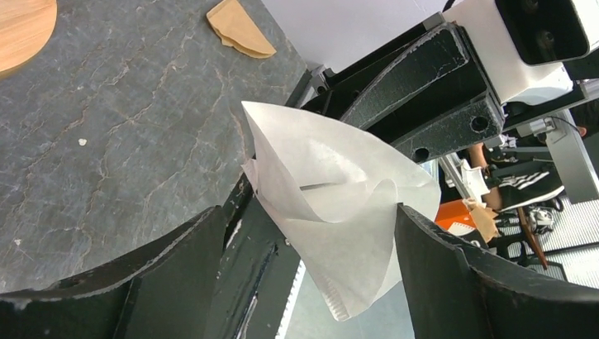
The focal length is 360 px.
Input: Judging from the image, how far is the surface at (211, 66) from the surface at (232, 11), in cm? No need to be exact.
Output: 13cm
Input: Give the depth of the surface at (211, 66) relative to the camera. (Unit: cm) No need to be exact.
Output: 50cm
Input: which one is more distant the surface at (399, 275) or the surface at (98, 71)
Output: The surface at (98, 71)
Input: distance camera the surface at (463, 112)
(Unit: cm) No need to be exact.
Output: 17cm
Input: What is the depth value of the surface at (435, 39), in cm? No need to be exact.
Output: 17cm
